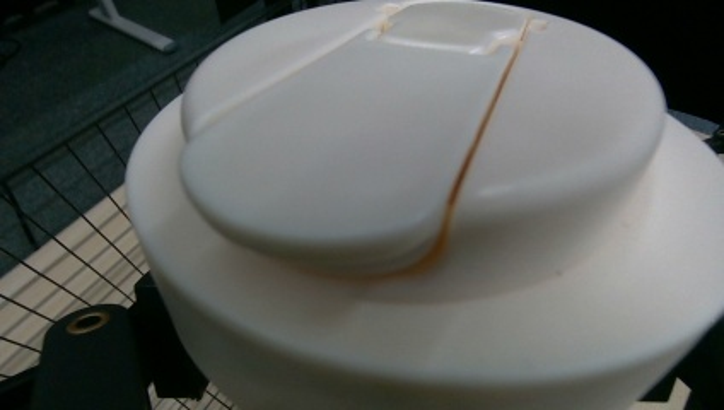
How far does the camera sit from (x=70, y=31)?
1.771 meters

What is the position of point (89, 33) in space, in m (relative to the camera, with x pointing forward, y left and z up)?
(1.769, 1.312, 0.828)

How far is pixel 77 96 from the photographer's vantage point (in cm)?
149.9

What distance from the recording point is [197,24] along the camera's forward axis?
5.889 feet

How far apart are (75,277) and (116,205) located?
0.059 metres

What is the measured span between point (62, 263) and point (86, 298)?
0.040 meters

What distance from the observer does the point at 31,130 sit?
1.377 metres

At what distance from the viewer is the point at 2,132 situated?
4.492ft

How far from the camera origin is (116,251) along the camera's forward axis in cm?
28.3

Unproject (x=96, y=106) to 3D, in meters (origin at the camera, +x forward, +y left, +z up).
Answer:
(1.465, 1.060, 0.393)

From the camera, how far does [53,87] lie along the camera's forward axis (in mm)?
1529

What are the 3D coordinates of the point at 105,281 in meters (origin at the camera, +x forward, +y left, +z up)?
(0.269, 0.189, -0.055)

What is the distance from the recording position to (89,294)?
10.35 inches

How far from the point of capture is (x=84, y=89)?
1.524 meters
